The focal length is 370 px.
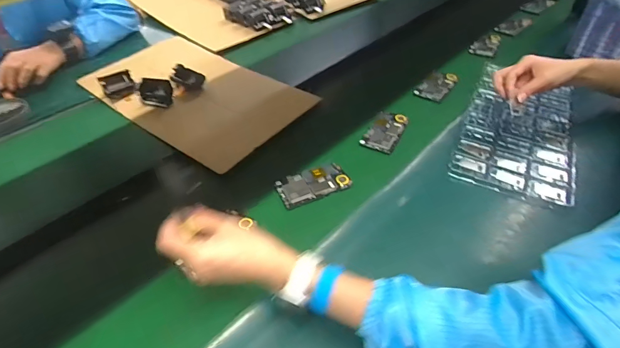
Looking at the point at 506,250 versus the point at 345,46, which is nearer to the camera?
the point at 506,250

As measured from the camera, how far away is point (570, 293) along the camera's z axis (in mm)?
341

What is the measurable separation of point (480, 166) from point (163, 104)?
65.2 centimetres

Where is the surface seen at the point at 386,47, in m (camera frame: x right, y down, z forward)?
(0.215, -0.353, 1.032)

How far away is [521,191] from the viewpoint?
24.23 inches

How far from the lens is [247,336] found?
44.7 centimetres

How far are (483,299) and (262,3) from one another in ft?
3.34

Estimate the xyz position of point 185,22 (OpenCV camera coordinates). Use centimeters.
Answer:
(-37.7, -45.8, 111.1)

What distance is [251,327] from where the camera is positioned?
1.487 feet

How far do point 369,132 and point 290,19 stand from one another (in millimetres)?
541

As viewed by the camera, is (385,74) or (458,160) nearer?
(458,160)

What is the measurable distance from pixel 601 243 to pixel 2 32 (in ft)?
4.19

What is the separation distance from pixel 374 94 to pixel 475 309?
0.90m

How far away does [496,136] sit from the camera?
0.71 meters

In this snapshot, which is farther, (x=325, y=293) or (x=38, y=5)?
(x=38, y=5)

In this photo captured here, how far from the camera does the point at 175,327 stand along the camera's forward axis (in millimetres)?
596

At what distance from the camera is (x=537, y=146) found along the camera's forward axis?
27.00 inches

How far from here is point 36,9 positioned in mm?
957

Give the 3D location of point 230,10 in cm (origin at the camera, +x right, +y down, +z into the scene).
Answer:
(-23.5, -48.4, 109.2)

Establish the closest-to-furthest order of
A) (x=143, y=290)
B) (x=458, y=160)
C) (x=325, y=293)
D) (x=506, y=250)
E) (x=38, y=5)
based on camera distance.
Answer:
(x=325, y=293), (x=506, y=250), (x=143, y=290), (x=458, y=160), (x=38, y=5)

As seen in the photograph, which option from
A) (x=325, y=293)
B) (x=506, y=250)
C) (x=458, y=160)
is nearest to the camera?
(x=325, y=293)

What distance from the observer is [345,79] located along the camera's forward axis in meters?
1.26

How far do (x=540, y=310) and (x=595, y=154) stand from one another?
1.897 ft
